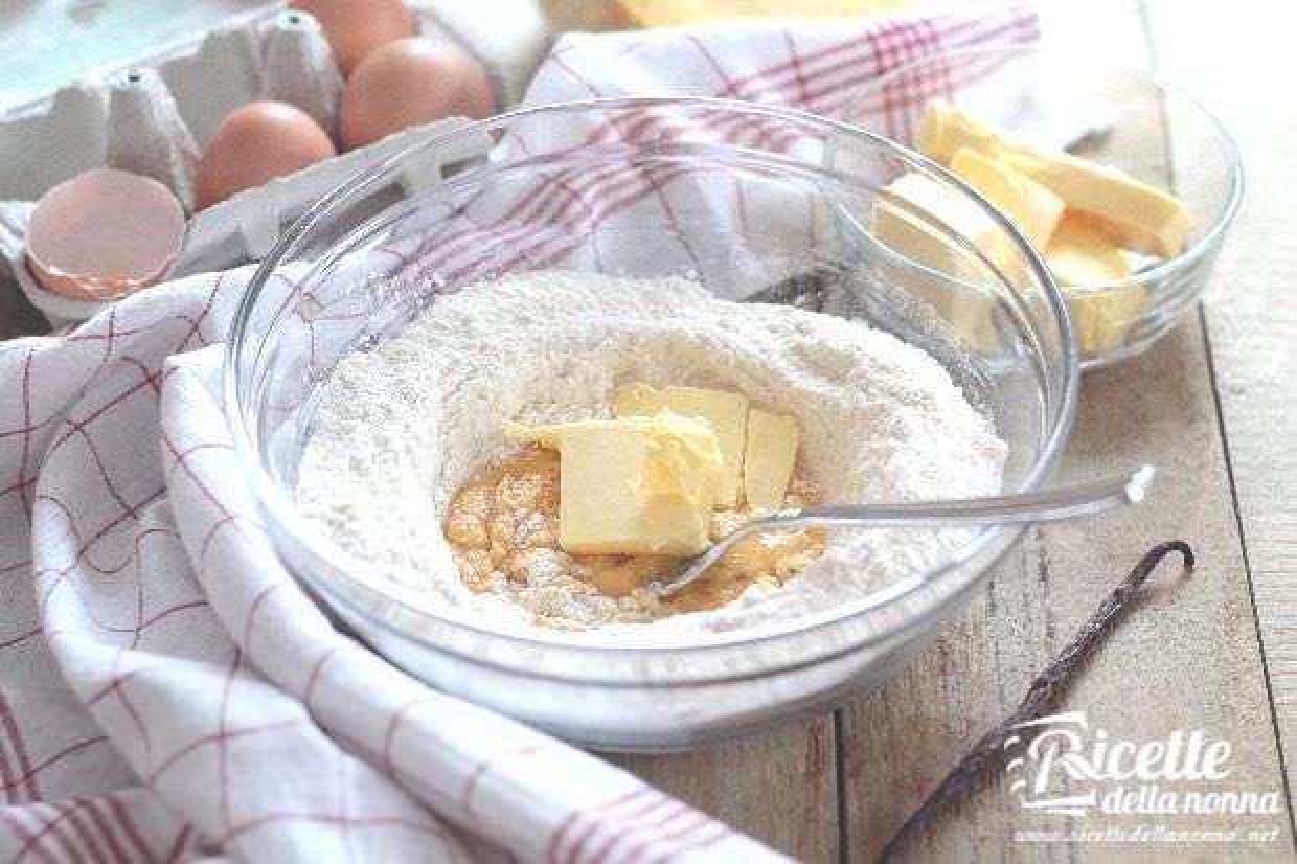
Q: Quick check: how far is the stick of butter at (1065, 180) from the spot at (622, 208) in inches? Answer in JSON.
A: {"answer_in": 5.9}
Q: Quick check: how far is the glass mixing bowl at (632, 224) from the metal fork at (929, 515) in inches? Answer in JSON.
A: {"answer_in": 8.1}
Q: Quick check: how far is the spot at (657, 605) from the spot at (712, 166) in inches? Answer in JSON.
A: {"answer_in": 7.6}
